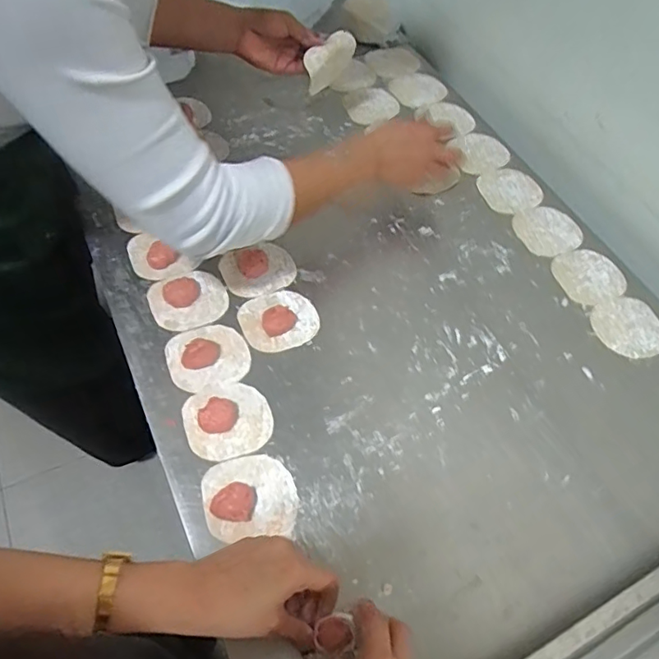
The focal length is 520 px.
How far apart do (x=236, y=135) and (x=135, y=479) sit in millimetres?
913

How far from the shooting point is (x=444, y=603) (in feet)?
1.496

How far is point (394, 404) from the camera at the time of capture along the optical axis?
55.9cm

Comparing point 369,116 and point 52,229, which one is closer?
point 52,229

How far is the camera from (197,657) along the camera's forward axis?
107.5 centimetres

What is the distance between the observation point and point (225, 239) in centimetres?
50.6

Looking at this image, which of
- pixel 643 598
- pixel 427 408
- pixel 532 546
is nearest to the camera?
pixel 643 598

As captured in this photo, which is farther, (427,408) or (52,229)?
(52,229)

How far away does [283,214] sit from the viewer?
0.516 metres

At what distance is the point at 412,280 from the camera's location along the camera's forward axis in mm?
654

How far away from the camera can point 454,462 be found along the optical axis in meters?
0.530

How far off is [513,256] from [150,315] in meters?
0.457

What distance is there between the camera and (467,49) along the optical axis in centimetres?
99.4

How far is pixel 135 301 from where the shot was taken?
612 mm

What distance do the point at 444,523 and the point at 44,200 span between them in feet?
1.827

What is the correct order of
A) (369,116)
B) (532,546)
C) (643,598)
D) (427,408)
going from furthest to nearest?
(369,116) > (427,408) > (532,546) > (643,598)

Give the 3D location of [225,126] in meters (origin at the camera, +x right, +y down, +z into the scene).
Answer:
(-0.156, -0.303, 0.784)

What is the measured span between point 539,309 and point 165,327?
446 mm

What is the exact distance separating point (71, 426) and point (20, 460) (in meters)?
0.375

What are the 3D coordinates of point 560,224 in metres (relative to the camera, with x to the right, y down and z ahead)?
(0.309, -0.140, 0.705)

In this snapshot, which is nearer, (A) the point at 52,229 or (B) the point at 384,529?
(B) the point at 384,529

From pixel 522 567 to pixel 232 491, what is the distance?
0.901ft

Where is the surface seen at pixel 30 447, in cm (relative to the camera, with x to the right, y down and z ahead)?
(-73.1, 28.8, 127.3)
